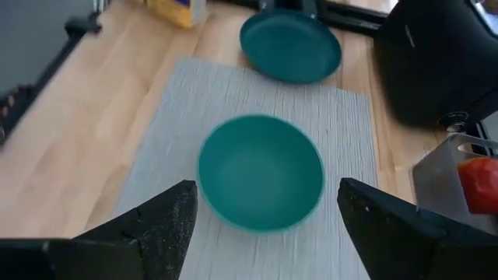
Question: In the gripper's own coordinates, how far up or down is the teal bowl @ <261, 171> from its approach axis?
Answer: It's 0.107 m down.

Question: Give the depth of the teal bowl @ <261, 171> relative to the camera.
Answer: About 0.353 m from the camera.

